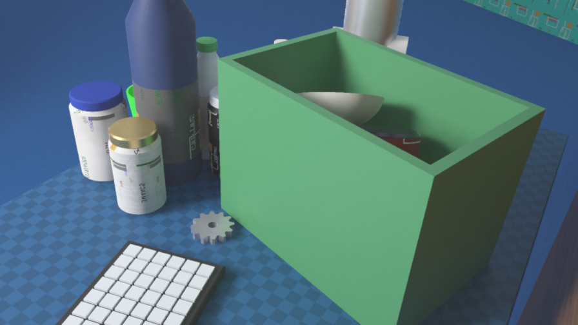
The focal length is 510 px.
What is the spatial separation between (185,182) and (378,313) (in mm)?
356

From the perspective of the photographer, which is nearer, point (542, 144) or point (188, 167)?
point (188, 167)

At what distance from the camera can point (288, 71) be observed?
66.7 centimetres

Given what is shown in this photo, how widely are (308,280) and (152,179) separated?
9.42 inches

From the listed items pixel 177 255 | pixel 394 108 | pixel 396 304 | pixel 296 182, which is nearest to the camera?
pixel 396 304

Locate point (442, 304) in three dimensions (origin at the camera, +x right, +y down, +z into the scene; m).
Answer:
(0.176, 0.163, 0.590)

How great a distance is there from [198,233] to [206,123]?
7.69 inches

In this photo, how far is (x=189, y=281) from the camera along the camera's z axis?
1.905ft

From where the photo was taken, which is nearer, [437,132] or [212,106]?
[437,132]

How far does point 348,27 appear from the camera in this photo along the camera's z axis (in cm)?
76.2

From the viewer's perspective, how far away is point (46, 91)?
2640 mm

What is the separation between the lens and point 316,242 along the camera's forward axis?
0.571 metres

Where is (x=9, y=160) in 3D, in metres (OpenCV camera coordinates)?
(-1.146, -0.007, 2.109)

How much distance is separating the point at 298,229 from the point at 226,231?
117 millimetres

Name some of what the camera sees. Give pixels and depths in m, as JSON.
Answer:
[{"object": "gear", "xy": [212, 227], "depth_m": 0.665}, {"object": "jar", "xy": [94, 124], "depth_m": 0.692}]

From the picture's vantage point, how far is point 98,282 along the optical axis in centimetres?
56.8

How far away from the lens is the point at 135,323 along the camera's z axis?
525 millimetres

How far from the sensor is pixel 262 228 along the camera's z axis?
2.130 feet
